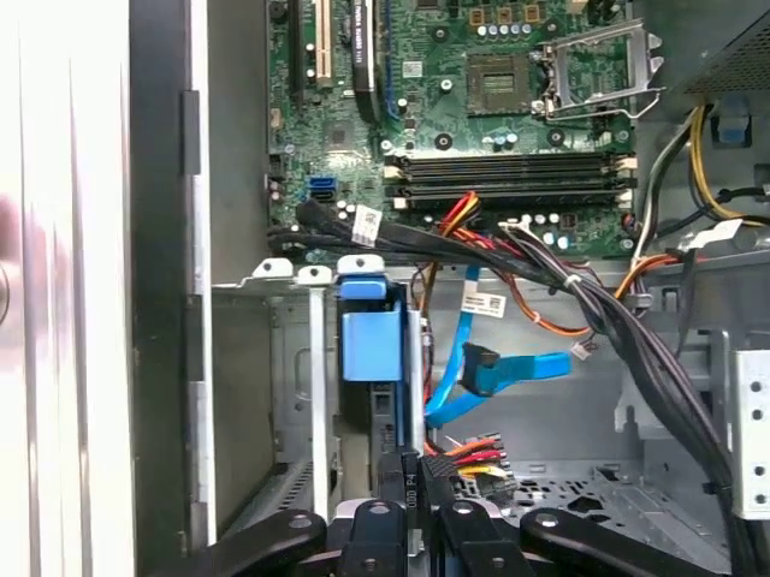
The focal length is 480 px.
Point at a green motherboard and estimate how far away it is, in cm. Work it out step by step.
Pixel: (448, 125)
Opposite edges: (270, 128), (631, 128)
Size in pixels = 631 - 270 = 361 px
Actual size ~ 24.2 cm
Depth = focal length * actual size / size in pixels = 480 * 24.2 / 361 = 32.2 cm
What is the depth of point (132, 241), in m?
0.171
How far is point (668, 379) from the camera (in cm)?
22.0
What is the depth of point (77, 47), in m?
0.357
